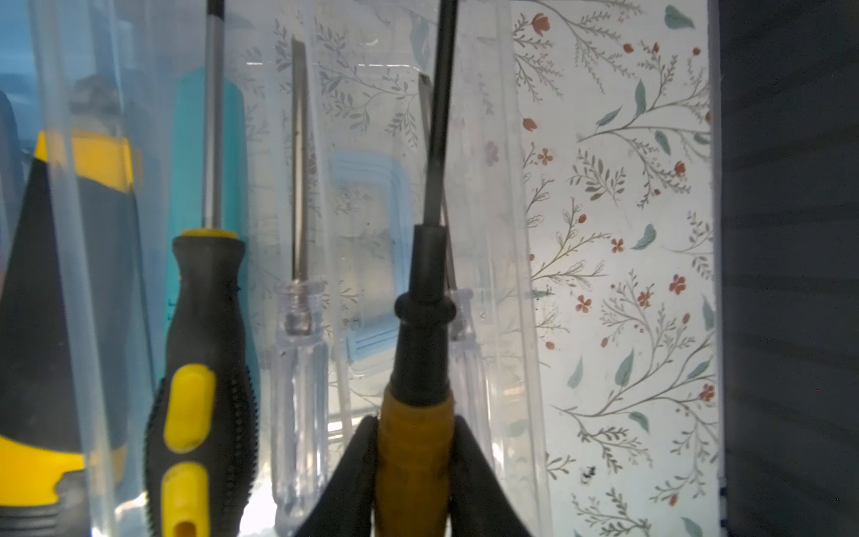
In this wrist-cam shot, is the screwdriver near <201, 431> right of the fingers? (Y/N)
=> N
